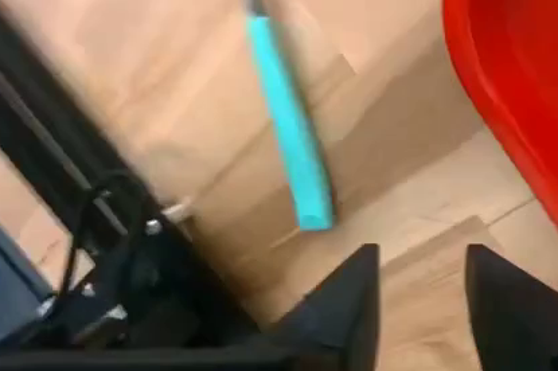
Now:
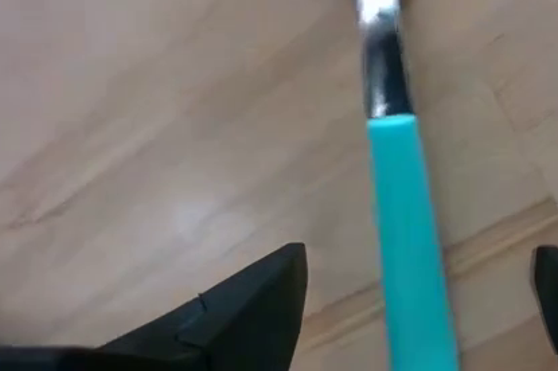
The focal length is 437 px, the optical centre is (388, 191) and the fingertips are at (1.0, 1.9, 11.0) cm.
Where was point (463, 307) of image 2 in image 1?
[320, 124]
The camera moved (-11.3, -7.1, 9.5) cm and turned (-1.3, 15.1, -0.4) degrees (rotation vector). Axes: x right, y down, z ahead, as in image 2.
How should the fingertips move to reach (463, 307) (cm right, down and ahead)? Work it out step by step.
In image 1: (320, 124)
Lens distortion: small
With the camera's turn undone = (320, 124) rotated by (1.3, -15.1, 0.4) degrees = (194, 107)
Shift in x = 194 − 463 = -269 px
Pixels from centre = 194 − 388 = -194 px
Depth = (focal length × move right − pixels from centre × move ahead) / shift = (437 × (-11.3) − (-194) × 9.5) / (-269) = (-4938.1 − (-1843)) / (-269) = -3095.1 / (-269) = 11.5 cm
Right of the camera = (x − centre x) × depth / focal length = (463 − 388) × 11.5 / 437 = 2.0 cm
Down from the camera = (y − centre y) × depth / focal length = (307 − 191) × 11.5 / 437 = 3.1 cm
Offset = (right, down, depth) − fingertips = (2.0, 3.1, 11.5) − (1.0, 1.9, 11.0) = (1.0, 1.2, 0.5) cm
Between the fingers? maybe
